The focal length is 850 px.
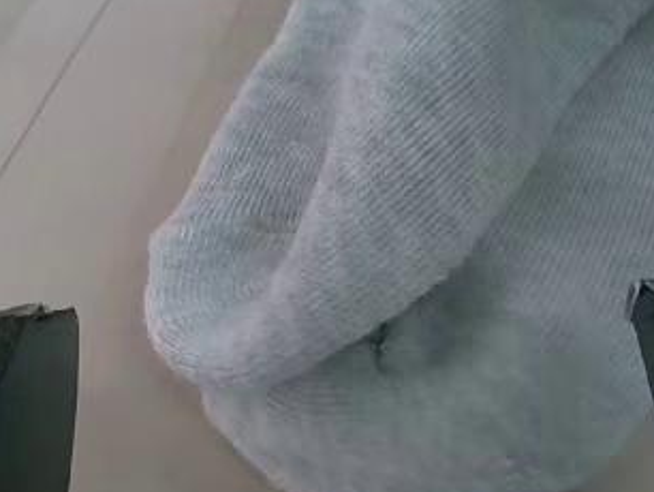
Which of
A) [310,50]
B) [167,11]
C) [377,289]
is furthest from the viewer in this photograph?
[167,11]

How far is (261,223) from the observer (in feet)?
0.466

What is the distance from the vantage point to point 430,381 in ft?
0.404

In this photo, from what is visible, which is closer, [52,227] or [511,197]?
[511,197]

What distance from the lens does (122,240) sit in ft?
0.566

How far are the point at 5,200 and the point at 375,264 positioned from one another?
10.7cm

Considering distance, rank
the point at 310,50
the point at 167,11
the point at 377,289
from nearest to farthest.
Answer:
the point at 377,289 < the point at 310,50 < the point at 167,11

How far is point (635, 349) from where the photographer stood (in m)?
0.122

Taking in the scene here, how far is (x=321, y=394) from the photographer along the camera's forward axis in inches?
4.91

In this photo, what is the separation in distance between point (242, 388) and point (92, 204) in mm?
73

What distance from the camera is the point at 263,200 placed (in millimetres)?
145

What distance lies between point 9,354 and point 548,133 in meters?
0.096

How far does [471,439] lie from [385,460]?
1.2cm

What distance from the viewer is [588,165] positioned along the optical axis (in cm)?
13.9

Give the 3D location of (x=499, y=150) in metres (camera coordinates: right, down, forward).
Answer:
(0.024, -0.014, 0.124)

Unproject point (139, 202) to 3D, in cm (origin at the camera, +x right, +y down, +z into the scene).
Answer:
(-4.0, -1.0, 17.8)

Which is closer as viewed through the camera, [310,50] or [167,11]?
[310,50]

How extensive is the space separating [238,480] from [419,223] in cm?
5.0

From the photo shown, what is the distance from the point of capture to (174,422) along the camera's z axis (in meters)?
0.141

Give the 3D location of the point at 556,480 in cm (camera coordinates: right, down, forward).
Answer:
(3.2, 3.2, 11.8)

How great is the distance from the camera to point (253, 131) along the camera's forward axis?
0.510 feet

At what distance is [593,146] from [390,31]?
0.039 meters
